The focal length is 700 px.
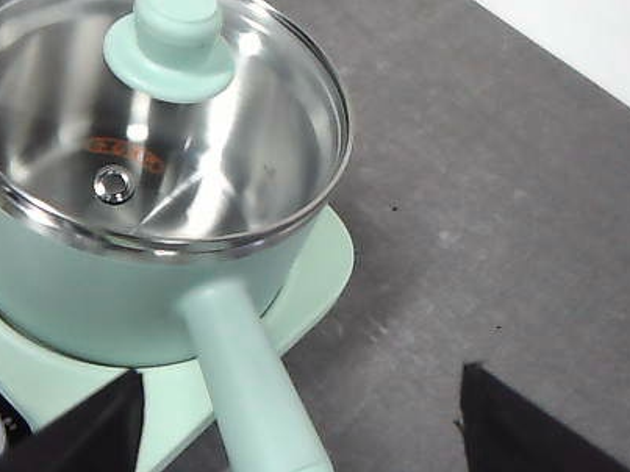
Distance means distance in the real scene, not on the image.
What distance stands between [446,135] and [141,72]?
34.5 centimetres

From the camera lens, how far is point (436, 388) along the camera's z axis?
0.412 meters

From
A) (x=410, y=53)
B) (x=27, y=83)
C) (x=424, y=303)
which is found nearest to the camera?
(x=27, y=83)

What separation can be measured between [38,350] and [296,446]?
0.421 feet

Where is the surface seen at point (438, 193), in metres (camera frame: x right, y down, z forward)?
(0.090, -0.031, 0.514)

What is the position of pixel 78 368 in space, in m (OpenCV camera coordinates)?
(-0.099, 0.056, 0.296)

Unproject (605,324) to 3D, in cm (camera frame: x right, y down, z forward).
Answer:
(19.6, 5.9, 48.2)

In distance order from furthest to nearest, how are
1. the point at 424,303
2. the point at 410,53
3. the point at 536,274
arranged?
1. the point at 410,53
2. the point at 536,274
3. the point at 424,303

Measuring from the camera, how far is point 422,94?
1.901 feet

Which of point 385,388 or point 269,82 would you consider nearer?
point 269,82

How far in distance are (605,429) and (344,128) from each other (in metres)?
0.263

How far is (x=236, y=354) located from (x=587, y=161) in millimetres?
435

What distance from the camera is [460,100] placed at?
59.0 cm

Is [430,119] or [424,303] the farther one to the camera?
[430,119]

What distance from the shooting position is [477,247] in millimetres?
491

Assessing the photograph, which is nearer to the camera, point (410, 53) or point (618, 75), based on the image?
point (410, 53)

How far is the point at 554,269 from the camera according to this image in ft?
1.642

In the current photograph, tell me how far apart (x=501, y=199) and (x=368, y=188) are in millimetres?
107

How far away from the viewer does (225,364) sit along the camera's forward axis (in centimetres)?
25.0

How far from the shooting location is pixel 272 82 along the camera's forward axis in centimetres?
31.2

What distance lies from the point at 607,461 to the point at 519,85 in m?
0.582

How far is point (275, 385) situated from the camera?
245 mm

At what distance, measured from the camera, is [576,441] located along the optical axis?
9.5cm
